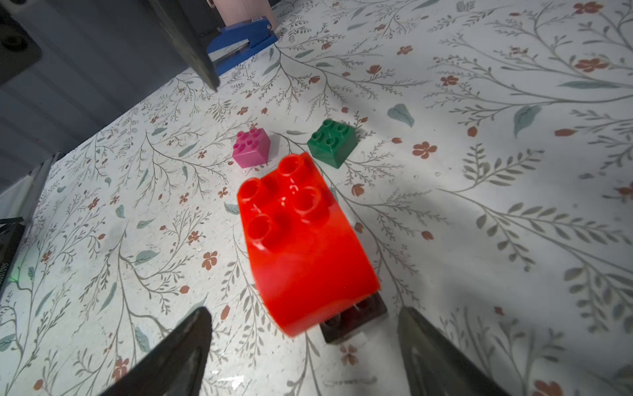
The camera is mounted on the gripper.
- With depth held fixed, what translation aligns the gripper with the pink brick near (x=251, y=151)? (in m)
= 0.058 to the left; 0.024 up
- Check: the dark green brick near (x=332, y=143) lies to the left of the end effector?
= No.
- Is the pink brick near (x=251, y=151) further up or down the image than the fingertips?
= Up.
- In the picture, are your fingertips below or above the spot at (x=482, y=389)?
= Above.
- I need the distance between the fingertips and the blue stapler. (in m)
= 0.445
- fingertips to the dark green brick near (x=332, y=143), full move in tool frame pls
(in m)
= 0.020 to the right; 0.040 up; 0.123 forward
